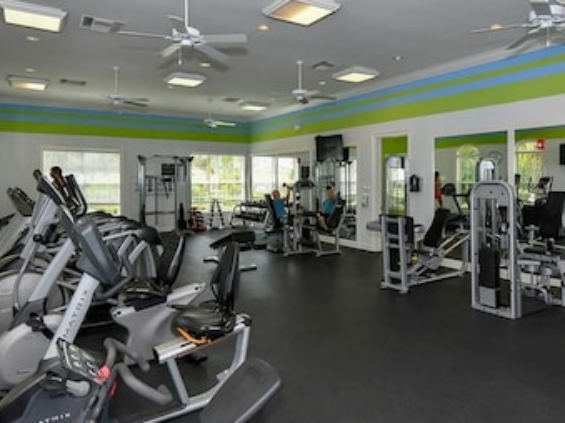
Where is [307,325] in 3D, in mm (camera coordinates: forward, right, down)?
(4393, 247, 1045)

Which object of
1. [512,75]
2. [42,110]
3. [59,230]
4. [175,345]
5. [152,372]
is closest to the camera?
[175,345]

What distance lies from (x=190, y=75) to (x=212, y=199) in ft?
19.0

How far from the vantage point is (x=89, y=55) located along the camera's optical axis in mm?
6573

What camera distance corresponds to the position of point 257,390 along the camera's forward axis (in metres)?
1.93

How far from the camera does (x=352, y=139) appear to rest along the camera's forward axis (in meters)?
8.96

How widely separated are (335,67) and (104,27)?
11.6 ft

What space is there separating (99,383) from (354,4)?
4049 millimetres

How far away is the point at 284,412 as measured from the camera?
9.16 feet

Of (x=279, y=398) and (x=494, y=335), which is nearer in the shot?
(x=279, y=398)

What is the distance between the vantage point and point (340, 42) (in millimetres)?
5777

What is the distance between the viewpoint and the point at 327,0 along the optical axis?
4278 millimetres

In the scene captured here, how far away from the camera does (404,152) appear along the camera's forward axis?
364 inches

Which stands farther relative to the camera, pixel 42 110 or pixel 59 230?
pixel 42 110

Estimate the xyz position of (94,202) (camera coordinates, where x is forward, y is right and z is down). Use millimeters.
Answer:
(11150, -4349, -254)

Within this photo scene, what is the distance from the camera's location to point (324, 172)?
9818 millimetres

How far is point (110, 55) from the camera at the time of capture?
655 cm

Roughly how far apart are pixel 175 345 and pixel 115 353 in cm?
54

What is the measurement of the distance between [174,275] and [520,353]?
112 inches

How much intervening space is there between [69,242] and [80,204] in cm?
186

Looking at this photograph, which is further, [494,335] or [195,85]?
[195,85]

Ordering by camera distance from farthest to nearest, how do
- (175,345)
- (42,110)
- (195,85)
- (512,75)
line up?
(42,110) > (195,85) > (512,75) > (175,345)

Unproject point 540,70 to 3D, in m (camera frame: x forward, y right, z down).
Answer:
(5.55, 3.25, -1.77)
